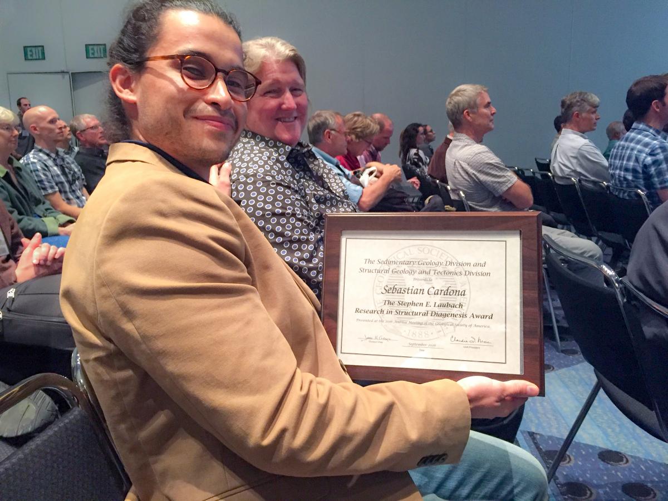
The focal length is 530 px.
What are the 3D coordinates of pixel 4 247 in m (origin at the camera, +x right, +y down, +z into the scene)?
(-1.43, -0.01, 2.29)

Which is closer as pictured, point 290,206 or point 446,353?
point 446,353

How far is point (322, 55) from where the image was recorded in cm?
793

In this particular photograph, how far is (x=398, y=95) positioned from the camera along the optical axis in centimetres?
806

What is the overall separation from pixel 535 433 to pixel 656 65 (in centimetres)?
787

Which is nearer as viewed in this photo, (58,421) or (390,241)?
(58,421)

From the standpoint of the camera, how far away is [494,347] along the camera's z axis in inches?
39.4

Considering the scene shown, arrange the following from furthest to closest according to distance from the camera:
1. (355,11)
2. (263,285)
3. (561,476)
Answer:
(355,11)
(561,476)
(263,285)

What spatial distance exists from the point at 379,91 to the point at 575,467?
6.86 meters

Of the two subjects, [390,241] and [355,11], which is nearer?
[390,241]

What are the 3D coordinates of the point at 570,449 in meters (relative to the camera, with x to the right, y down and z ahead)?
(0.96, 0.80, 2.13)

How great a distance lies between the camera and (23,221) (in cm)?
313

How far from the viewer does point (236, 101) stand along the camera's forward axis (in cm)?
99

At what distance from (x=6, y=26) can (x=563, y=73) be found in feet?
28.7

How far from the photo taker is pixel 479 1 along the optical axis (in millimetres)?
7809

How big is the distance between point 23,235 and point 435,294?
2.46 meters

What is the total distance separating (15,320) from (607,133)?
26.3 ft

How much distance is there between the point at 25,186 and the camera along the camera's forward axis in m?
3.53

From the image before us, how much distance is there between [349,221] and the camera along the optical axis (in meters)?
1.12

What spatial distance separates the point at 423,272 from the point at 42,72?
368 inches

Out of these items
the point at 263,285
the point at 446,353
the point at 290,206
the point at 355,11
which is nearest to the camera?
the point at 263,285

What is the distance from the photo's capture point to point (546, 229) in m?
3.37

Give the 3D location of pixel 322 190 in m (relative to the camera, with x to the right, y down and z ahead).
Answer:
(-0.04, -0.19, 1.68)
